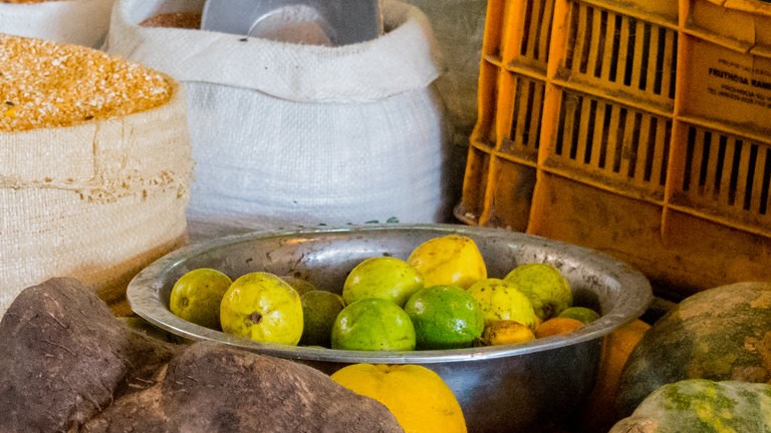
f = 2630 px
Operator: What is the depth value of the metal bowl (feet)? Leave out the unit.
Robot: 6.9
